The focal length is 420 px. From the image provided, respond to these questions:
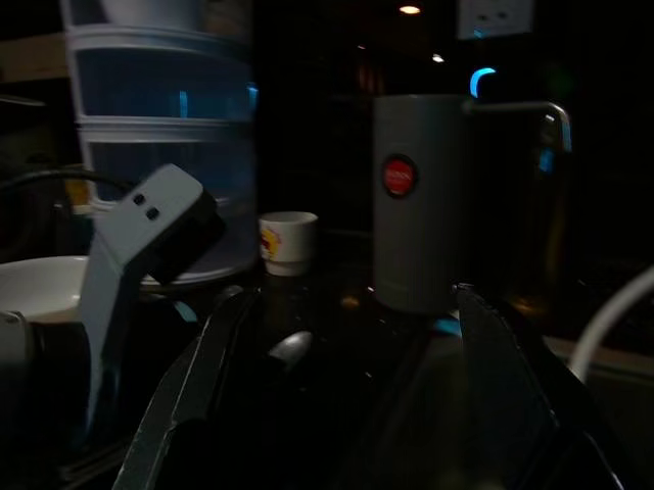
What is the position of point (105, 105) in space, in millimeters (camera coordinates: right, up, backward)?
(-271, 157, -513)

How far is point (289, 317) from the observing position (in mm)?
478

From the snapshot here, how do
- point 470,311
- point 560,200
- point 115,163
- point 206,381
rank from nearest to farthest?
point 206,381, point 470,311, point 560,200, point 115,163

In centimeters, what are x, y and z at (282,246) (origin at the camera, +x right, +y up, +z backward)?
(-5.9, -1.9, -58.7)

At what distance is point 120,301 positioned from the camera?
168 millimetres

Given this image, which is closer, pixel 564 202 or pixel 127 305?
pixel 127 305

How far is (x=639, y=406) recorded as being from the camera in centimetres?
40.7

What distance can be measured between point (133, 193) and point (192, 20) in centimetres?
42.0

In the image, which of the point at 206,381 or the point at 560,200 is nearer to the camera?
the point at 206,381

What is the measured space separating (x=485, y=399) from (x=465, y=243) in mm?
413

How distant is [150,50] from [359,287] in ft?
1.282

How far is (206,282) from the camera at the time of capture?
1.864ft

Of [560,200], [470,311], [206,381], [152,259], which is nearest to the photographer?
[206,381]

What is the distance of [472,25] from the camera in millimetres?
517

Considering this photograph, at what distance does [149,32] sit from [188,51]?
0.045 metres

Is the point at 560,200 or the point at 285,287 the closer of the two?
the point at 560,200

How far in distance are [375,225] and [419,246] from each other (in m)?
0.066

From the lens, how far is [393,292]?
1.627ft

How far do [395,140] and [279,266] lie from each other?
0.831 ft

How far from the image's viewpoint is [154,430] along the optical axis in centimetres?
6.5

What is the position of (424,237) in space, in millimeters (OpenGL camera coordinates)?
(113, -5, -466)

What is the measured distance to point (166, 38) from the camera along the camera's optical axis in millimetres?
492

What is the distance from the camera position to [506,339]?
3.24 inches
